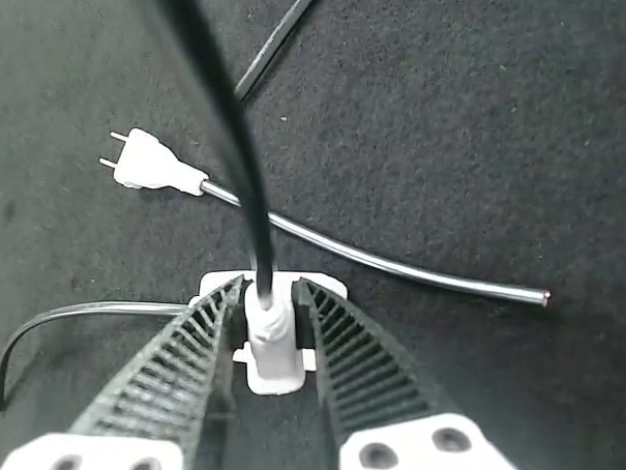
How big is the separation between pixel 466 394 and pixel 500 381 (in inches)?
0.41

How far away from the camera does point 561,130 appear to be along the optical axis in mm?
144

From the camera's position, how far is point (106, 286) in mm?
203

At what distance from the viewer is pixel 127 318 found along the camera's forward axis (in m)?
0.195

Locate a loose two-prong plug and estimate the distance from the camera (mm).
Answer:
(151,168), 194 mm

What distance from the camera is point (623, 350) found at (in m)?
0.127

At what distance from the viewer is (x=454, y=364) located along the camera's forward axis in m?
0.143

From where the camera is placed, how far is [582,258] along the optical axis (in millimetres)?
135

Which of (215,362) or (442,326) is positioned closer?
(215,362)

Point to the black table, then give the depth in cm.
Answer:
[478,113], 15.5 cm

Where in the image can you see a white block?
(323, 283)

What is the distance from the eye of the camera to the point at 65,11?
0.829 feet

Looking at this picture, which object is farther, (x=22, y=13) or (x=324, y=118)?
(x=22, y=13)

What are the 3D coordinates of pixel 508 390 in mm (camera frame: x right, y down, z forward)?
(56, 44, 136)

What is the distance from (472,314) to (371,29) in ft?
0.358

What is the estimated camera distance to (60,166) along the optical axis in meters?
0.229

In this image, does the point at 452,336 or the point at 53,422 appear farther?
the point at 53,422

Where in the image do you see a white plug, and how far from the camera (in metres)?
[270, 346], 0.119 metres

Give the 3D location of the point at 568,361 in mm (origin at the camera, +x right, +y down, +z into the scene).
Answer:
(70, 35, 132)

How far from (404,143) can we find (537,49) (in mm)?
50

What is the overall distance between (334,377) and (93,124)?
189mm
